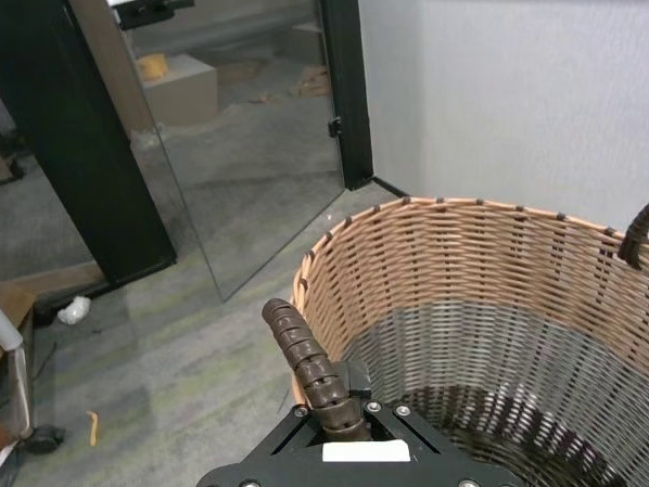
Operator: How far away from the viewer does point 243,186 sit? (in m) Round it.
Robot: roughly 1.6 meters
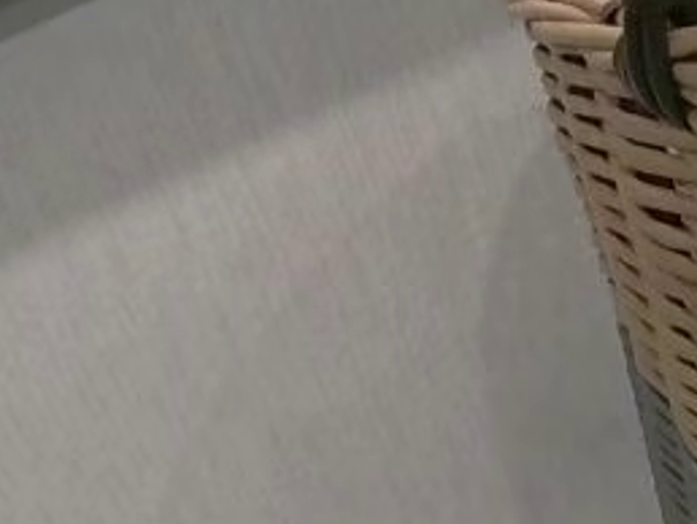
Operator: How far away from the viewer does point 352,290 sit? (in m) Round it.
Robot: roughly 0.6 meters
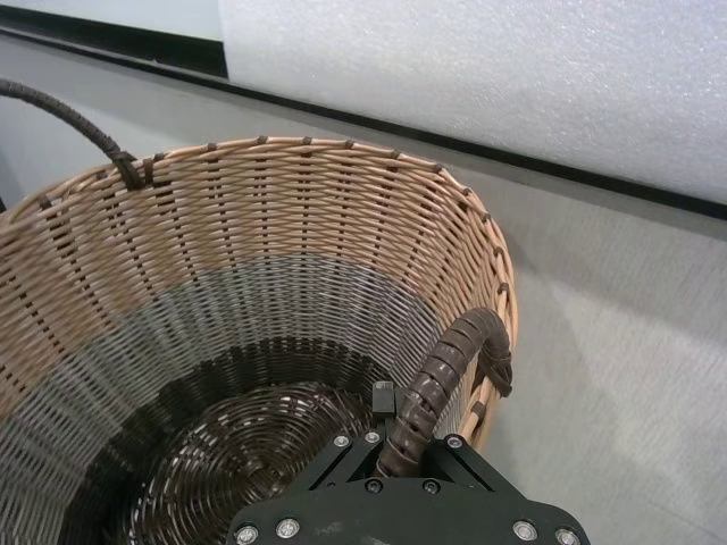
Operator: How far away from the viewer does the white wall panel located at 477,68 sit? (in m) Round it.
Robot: roughly 0.4 meters
